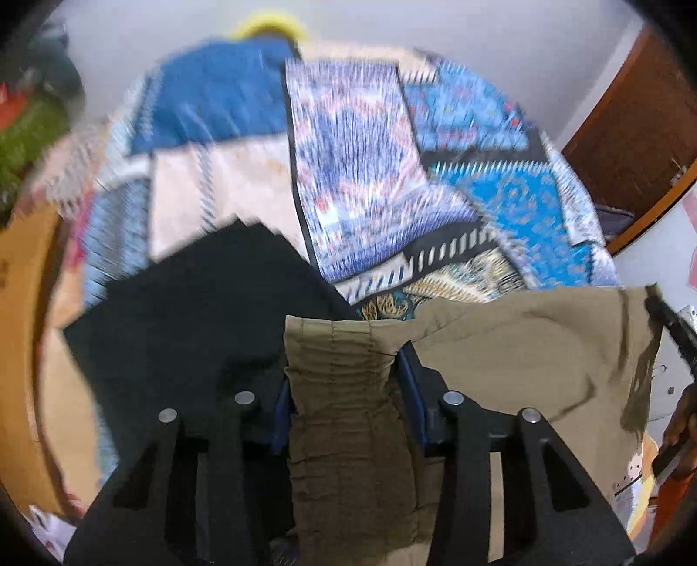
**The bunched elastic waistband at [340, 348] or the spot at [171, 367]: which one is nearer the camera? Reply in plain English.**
the bunched elastic waistband at [340, 348]

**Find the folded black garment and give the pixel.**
[192, 321]

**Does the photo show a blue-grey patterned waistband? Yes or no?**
No.

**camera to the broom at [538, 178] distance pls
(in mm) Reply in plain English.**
There isn't a broom in this view.

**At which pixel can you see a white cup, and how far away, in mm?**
There isn't a white cup in this view.

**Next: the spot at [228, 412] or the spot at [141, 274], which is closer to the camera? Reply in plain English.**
The spot at [228, 412] sits closer.

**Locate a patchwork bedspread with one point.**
[375, 173]

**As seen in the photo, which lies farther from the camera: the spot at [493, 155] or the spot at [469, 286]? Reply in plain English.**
Farther: the spot at [493, 155]

